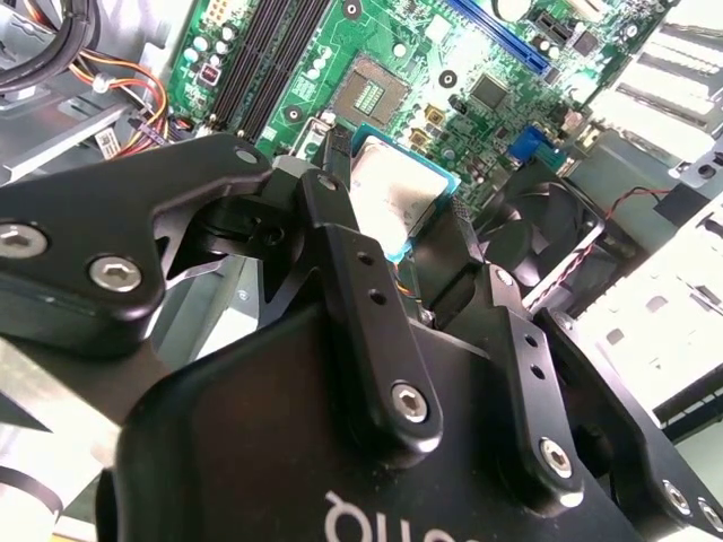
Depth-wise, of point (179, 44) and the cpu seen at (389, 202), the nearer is the cpu seen at (389, 202).
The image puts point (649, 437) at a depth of 0.097 meters.
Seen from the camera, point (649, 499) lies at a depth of 0.086 meters.
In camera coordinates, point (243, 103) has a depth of 0.300 meters.
